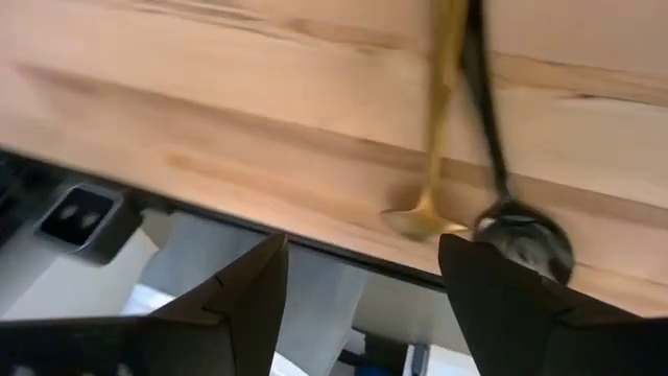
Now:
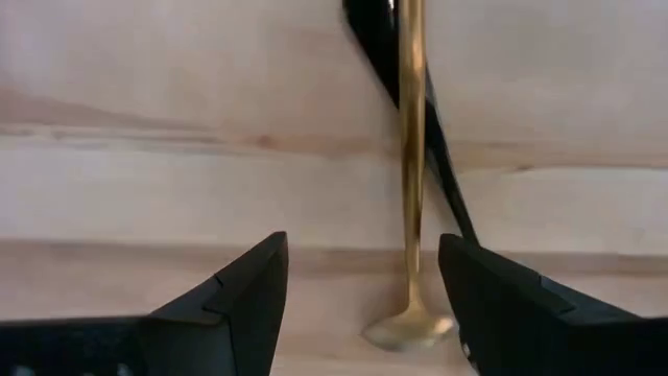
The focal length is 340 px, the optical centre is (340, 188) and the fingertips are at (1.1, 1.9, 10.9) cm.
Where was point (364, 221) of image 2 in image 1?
[390, 119]
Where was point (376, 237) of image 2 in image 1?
[401, 135]
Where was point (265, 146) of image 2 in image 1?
[300, 30]
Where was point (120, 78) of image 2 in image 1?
out of view
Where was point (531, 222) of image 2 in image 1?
[575, 156]
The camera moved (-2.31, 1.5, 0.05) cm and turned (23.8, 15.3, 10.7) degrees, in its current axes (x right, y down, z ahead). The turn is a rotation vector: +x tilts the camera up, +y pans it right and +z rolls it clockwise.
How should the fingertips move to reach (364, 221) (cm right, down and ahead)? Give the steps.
Same point in image 1: (390, 119)
Lens distortion: small
Without the rotation = (390, 119) rotated by (-23.8, -15.3, -10.7) degrees = (298, 263)
Shift in x = 298 - 364 = -66 px
Pixels from centre = 298 - 340 = -42 px
Depth = (focal length * move right - pixels from centre * move ahead) / shift = (340 * (-2.31) - (-42) * 0.05) / (-66) = (-785.4 - (-2.1)) / (-66) = -783.3 / (-66) = 11.9 cm
Right of the camera = (x - centre x) * depth / focal length = (364 - 340) * 11.9 / 340 = 0.8 cm
Down from the camera = (y - centre y) * depth / focal length = (221 - 188) * 11.9 / 340 = 1.2 cm
From the fingertips = (right, down, depth) - fingertips = (0.8, 1.2, 11.9) - (1.1, 1.9, 10.9) = (-0.3, -0.7, 1.0) cm
Between the fingers? maybe
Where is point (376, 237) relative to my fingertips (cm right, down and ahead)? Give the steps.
Same point in image 1: (401, 135)
Lens distortion: small
Without the rotation = (401, 135) rotated by (-23.8, -15.3, -10.7) degrees = (312, 277)
Shift in x = 312 - 376 = -64 px
Pixels from centre = 312 - 340 = -28 px
Depth = (focal length * move right - pixels from centre * move ahead) / shift = (340 * (-2.31) - (-28) * 0.05) / (-64) = (-785.4 - (-1.4)) / (-64) = -784 / (-64) = 12.2 cm
Right of the camera = (x - centre x) * depth / focal length = (376 - 340) * 12.2 / 340 = 1.3 cm
Down from the camera = (y - centre y) * depth / focal length = (237 - 188) * 12.2 / 340 = 1.8 cm
From the fingertips = (right, down, depth) - fingertips = (1.3, 1.8, 12.2) - (1.1, 1.9, 10.9) = (0.2, -0.1, 1.3) cm
Between the fingers? maybe
